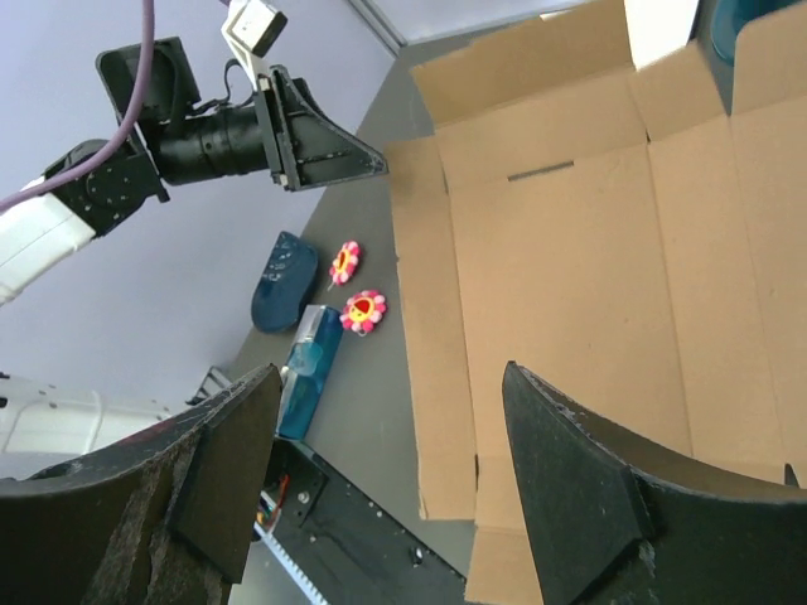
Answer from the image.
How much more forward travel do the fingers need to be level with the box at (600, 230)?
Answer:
The box at (600, 230): 235 millimeters.
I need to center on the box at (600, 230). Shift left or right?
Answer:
Going by the photo, right.
